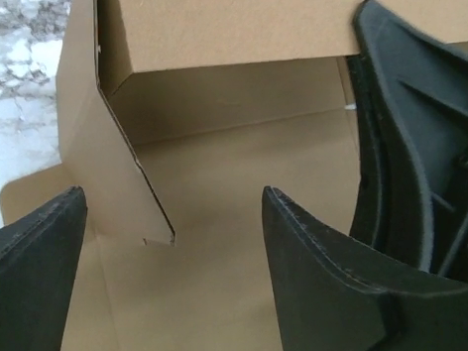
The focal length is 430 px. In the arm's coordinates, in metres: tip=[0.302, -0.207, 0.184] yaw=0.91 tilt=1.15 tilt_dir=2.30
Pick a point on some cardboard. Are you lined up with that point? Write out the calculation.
Cardboard: at (249, 114)
Spot straight below the gripper: (93, 222)
Error right in the image ~ 0.125 m
Error up in the image ~ 0.091 m
Image right, in the arm's axes = (cos(yaw), sin(yaw)) = (cos(0.91), sin(0.91)) = (0.614, 0.790)
Image up, in the arm's axes = (-sin(yaw), cos(yaw)) = (-0.790, 0.614)
Move = error right * image right + error up * image up = 0.125 * (0.614, 0.790) + 0.091 * (-0.790, 0.614) = (0.005, 0.155) m
Goal = tip + move = (0.302, -0.207) + (0.005, 0.155) = (0.307, -0.052) m
Length of the move = sqrt(0.005**2 + 0.155**2) = 0.155 m
Lined up (within 0.02 m)? 0.155 >= 0.02, so no
